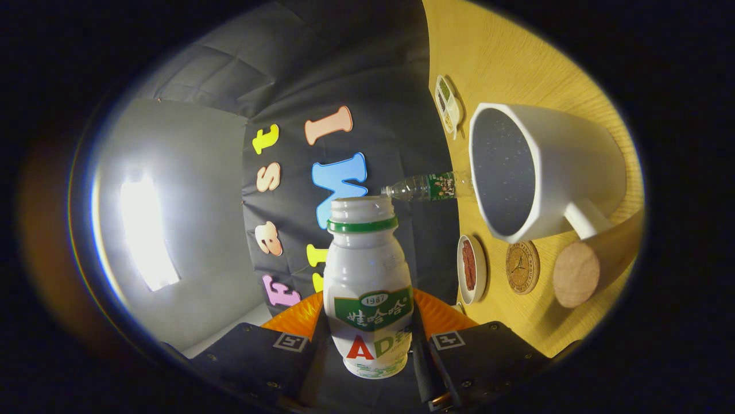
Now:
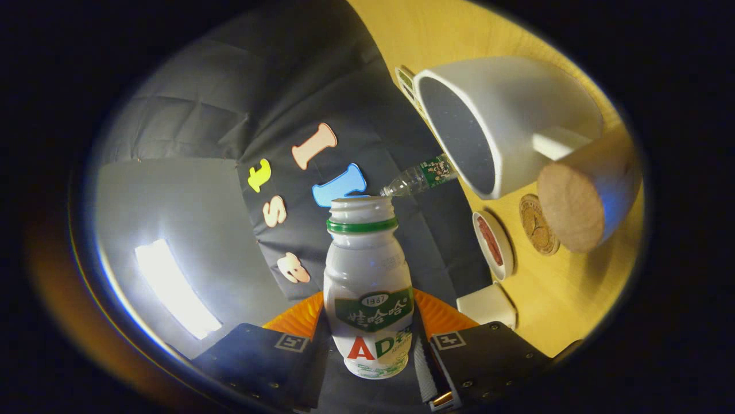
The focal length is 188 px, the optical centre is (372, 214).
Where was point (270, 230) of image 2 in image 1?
[259, 194]
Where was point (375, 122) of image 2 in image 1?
[396, 119]
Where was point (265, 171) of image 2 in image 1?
[272, 136]
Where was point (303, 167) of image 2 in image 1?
[311, 142]
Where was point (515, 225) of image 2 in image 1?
[499, 258]
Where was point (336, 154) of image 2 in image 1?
[346, 139]
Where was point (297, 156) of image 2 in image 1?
[308, 130]
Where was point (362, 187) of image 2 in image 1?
[361, 178]
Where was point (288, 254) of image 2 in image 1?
[268, 223]
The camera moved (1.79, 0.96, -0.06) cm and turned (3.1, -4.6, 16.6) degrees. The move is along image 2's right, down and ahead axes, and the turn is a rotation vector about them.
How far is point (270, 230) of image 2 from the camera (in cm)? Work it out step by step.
Match in image 1: (259, 194)
Lens distortion: too large to triangulate
Estimated depth: about 111.7 cm
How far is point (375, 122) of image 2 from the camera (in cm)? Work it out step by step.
Match in image 1: (396, 119)
Lens distortion: too large to triangulate
Estimated depth: about 77.2 cm
